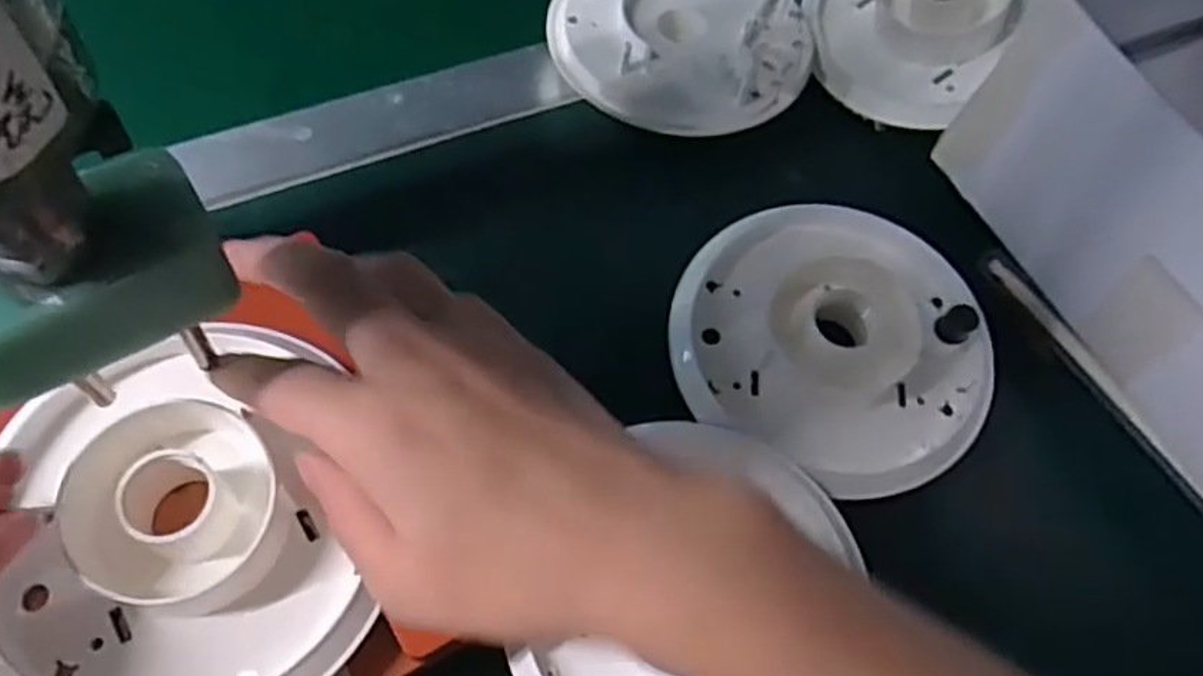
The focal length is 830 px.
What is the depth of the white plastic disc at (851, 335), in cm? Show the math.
Endpoints: (669, 351), (992, 351)
Real size ≈ 13.0 cm
Size in pixels = 992 - 669 = 323 px
Depth = focal length * real size / size in pixels = 830 * 13.0 / 323 = 33.4 cm
